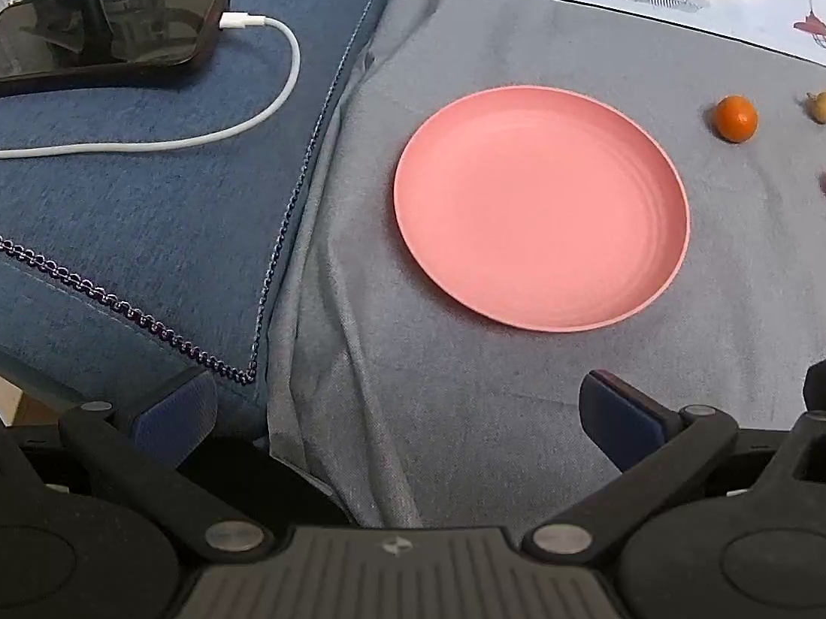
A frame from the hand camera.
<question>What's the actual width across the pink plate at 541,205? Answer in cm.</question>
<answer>Around 20.0 cm, I'd say.</answer>
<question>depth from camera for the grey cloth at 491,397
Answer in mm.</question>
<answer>It's 312 mm away.</answer>
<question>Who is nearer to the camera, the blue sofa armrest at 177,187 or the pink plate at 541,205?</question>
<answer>The blue sofa armrest is the nearer one.</answer>
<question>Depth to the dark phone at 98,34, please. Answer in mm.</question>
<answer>Depth: 250 mm.</answer>
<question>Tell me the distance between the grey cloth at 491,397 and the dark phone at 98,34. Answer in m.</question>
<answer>About 0.298 m.</answer>
